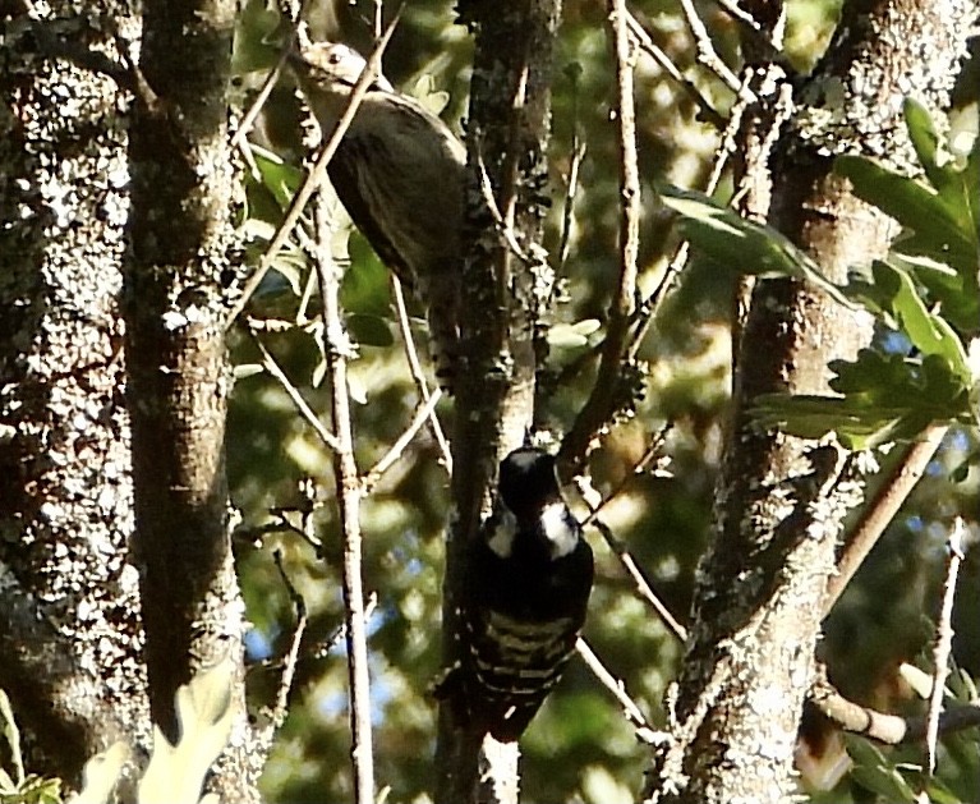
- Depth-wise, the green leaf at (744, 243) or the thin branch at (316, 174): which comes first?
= green leaf
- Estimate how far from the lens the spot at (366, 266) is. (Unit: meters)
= 1.66
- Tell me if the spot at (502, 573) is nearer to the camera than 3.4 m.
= Yes.
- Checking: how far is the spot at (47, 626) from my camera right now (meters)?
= 1.41
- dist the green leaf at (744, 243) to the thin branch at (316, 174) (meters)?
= 0.26
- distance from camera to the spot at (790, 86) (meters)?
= 1.44
